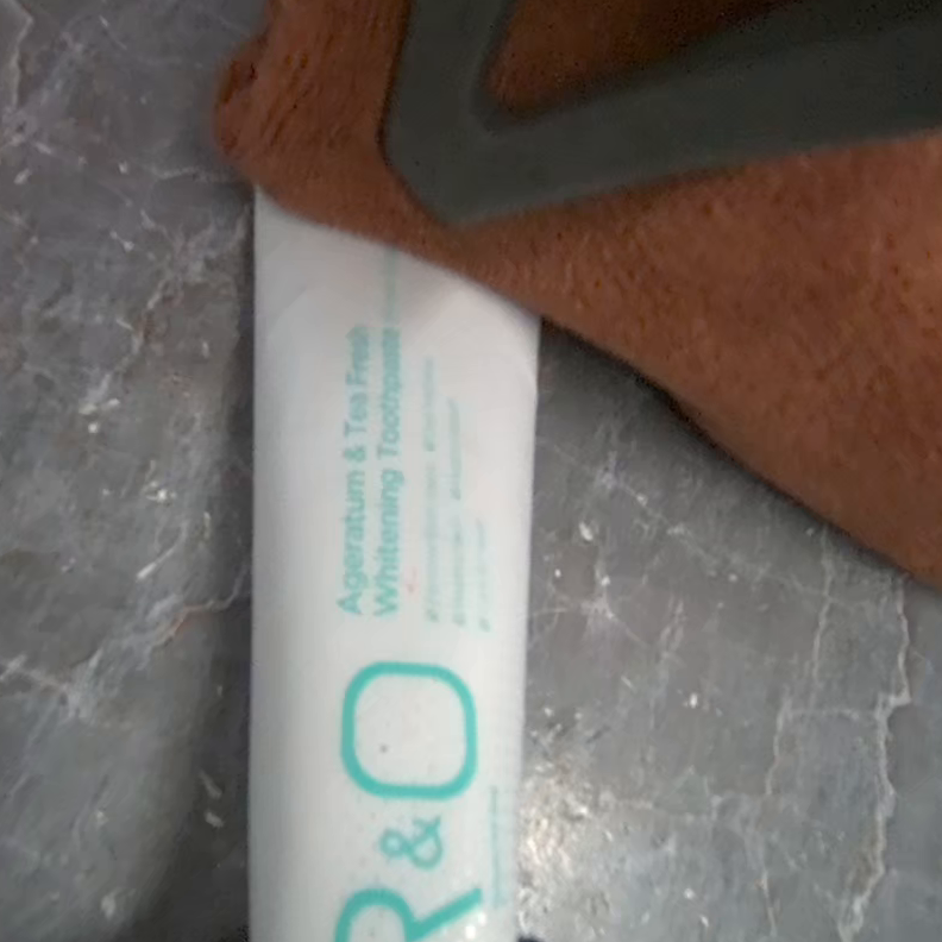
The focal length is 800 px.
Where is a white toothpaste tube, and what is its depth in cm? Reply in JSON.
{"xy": [391, 353], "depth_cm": 10.2}
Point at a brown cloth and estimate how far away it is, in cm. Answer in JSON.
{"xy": [859, 303], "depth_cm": 10.9}
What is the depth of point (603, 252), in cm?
10.8
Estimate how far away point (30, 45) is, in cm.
12.2
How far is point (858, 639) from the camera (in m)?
0.145
